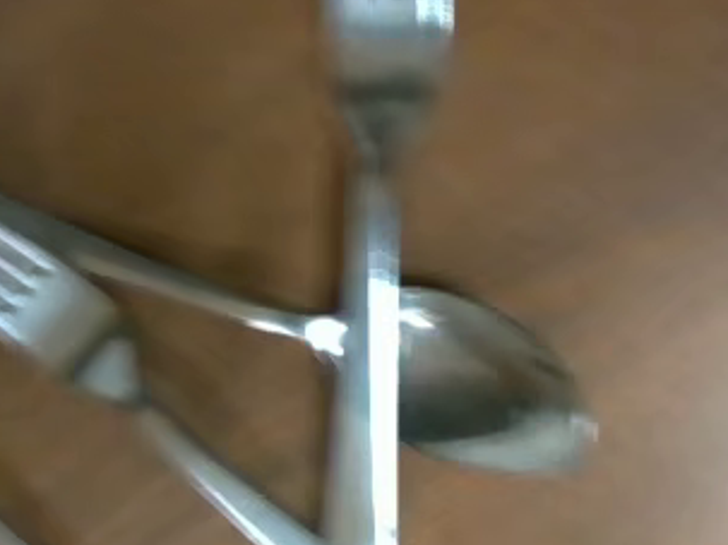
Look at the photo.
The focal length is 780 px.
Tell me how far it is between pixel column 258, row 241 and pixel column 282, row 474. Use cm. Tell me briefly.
approx 6.3 centimeters
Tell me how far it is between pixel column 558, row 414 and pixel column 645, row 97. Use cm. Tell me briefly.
approx 8.2 centimeters
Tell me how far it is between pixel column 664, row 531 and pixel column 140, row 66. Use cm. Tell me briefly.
approx 18.3 centimeters
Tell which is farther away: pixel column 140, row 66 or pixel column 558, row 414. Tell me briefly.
Pixel column 140, row 66, by depth.
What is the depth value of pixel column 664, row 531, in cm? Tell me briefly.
Somewhere near 19.7 centimeters.
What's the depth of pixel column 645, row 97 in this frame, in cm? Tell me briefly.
I'd say 19.4 centimeters.
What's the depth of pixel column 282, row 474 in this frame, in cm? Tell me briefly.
It's roughly 20.7 centimeters from the lens.
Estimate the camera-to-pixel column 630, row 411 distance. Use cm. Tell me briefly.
About 19.7 centimeters from the camera.
